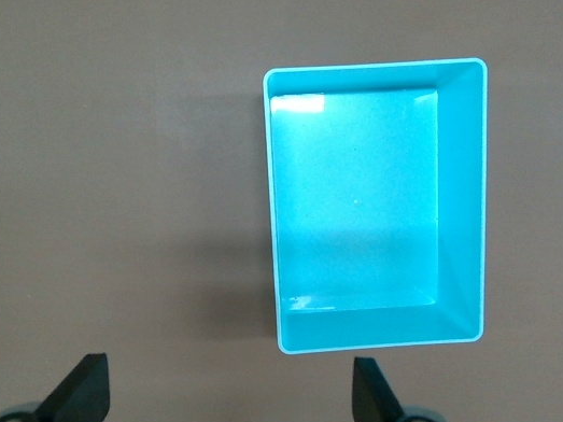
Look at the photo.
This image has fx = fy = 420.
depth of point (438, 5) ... 54.6 centimeters
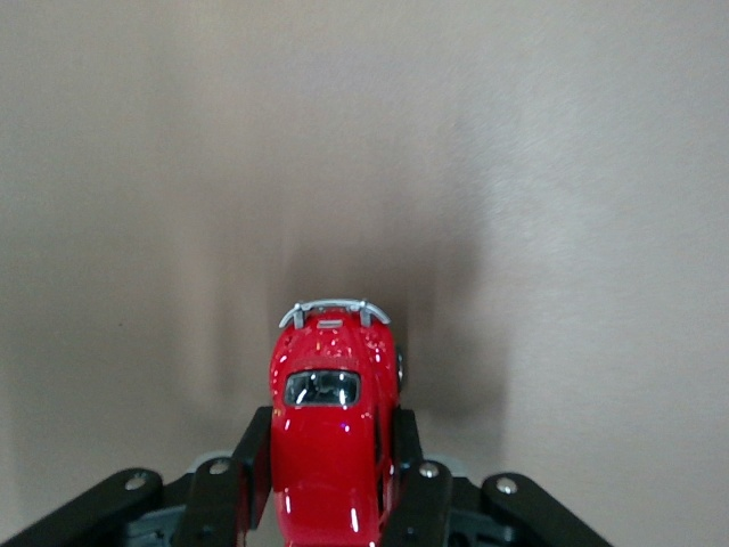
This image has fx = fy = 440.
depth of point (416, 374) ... 16.8 centimeters
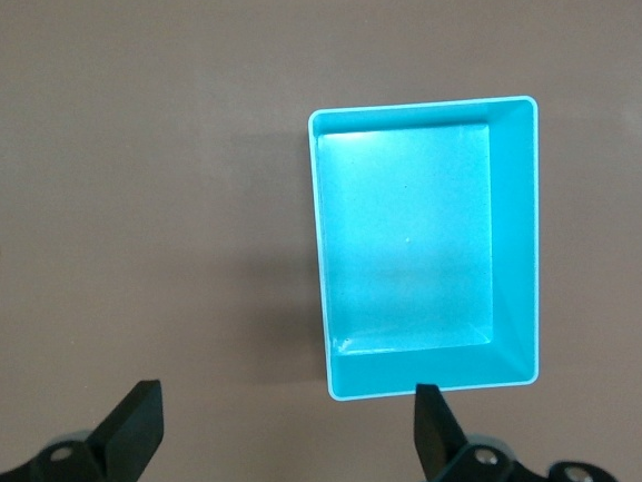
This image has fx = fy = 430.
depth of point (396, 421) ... 60.0 centimeters
